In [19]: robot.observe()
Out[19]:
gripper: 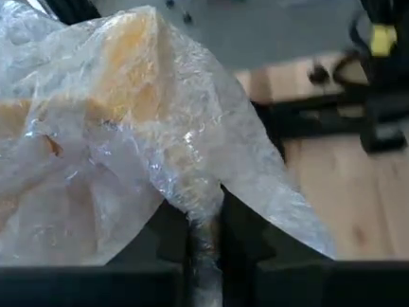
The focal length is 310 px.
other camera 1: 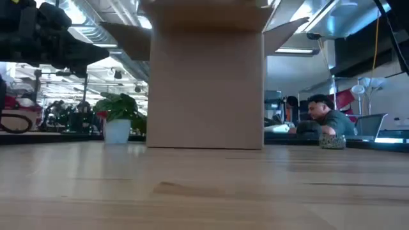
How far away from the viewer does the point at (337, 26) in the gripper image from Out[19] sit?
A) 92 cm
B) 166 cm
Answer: B)
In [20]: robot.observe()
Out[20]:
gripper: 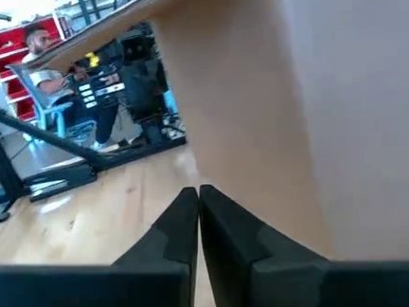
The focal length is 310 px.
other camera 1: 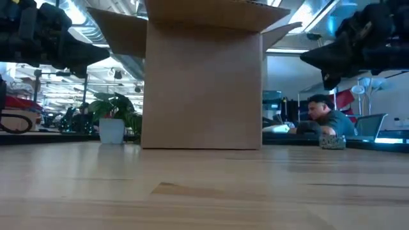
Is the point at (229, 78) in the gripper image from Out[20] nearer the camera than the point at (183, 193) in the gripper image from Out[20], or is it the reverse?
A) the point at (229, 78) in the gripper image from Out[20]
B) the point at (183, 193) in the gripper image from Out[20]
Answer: B)
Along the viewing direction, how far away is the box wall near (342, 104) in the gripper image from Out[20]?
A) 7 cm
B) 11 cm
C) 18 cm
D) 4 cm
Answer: C)
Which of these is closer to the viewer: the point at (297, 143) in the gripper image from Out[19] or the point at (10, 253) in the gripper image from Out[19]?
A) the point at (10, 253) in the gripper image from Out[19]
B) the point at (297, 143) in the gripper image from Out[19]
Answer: A)
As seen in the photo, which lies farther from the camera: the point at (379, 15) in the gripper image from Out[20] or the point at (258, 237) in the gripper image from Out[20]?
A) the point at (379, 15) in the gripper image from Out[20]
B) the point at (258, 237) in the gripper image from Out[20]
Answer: A)
